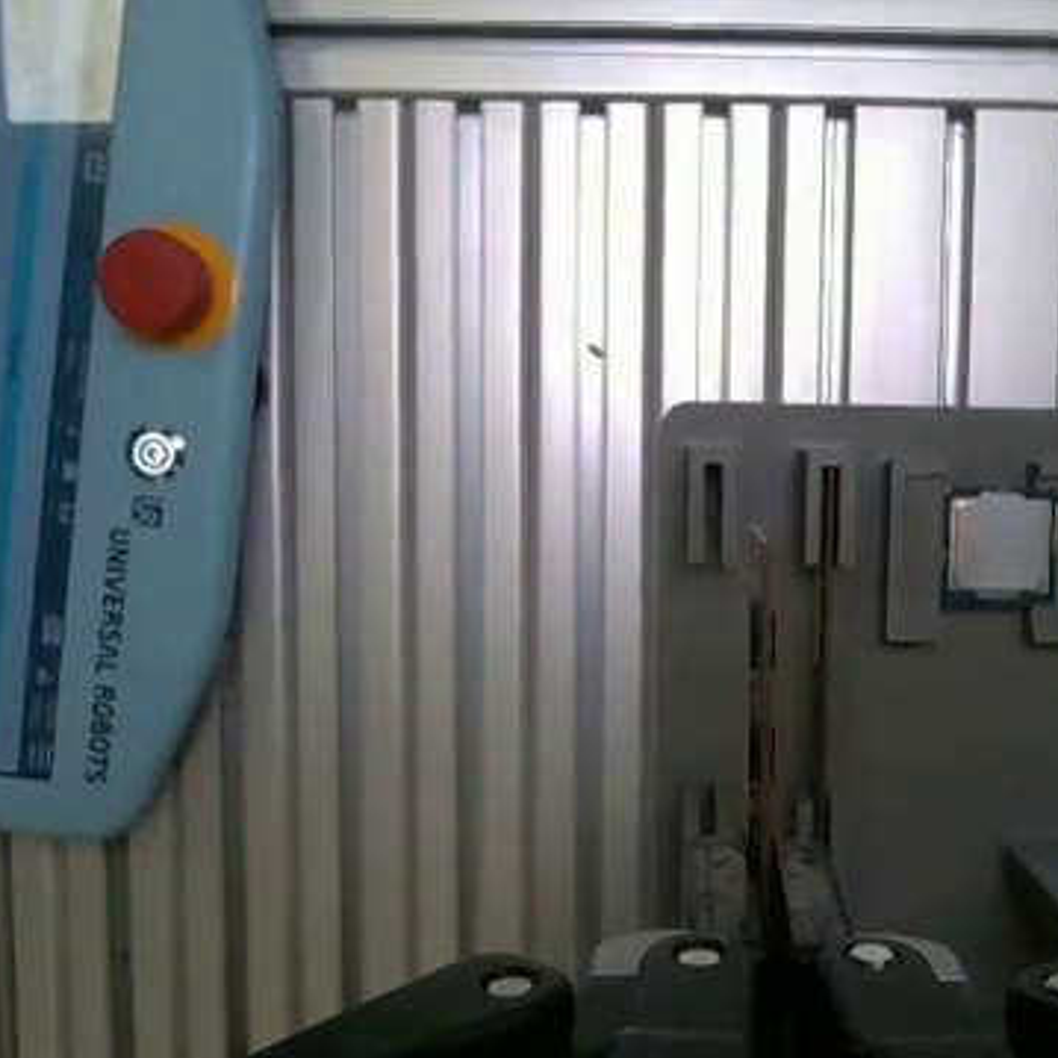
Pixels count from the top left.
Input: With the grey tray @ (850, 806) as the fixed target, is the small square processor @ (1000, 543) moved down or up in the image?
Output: Down
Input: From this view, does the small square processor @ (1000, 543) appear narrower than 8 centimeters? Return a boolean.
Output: True
